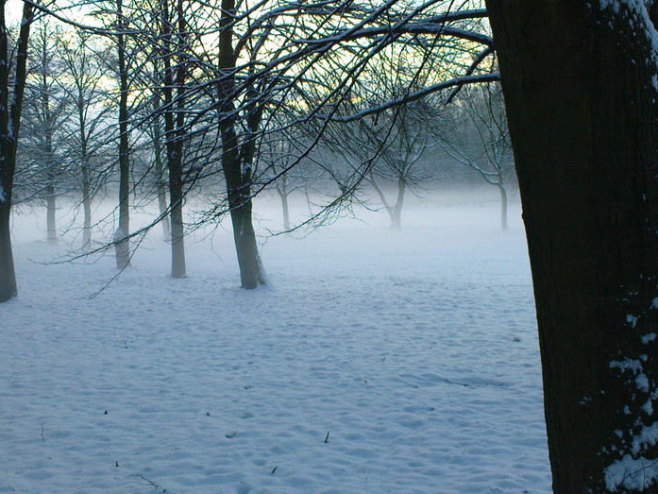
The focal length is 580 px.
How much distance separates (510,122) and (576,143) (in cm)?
32

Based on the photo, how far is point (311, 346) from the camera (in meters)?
8.78

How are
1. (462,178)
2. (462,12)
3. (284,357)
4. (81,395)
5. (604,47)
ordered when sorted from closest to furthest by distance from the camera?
(604,47) → (462,12) → (81,395) → (284,357) → (462,178)

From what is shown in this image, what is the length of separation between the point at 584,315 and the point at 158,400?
536 cm

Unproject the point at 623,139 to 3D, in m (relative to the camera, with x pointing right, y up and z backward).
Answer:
(1.17, 0.43, -2.26)

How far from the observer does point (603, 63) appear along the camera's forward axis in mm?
2223

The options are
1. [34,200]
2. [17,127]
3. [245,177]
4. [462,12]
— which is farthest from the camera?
[34,200]

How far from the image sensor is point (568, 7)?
7.23 feet

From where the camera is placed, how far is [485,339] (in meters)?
8.81

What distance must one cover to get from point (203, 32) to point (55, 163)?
14132 millimetres

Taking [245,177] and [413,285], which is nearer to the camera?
[245,177]

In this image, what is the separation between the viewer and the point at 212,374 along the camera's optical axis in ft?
24.6

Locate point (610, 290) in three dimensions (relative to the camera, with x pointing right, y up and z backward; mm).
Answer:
(1130, -174, -2297)

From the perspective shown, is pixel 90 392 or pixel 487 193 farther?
pixel 487 193

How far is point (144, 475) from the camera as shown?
15.4 ft

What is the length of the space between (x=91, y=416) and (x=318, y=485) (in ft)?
9.24

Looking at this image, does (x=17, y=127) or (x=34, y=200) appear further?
(x=34, y=200)

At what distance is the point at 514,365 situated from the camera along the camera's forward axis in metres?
7.51

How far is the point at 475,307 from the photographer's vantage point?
1117cm

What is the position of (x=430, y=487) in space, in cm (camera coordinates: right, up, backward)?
(79, -185, -444)

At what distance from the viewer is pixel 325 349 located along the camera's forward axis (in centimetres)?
862

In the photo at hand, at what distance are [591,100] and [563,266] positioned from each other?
0.67 meters

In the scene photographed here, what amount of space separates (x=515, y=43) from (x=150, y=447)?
4.59 metres
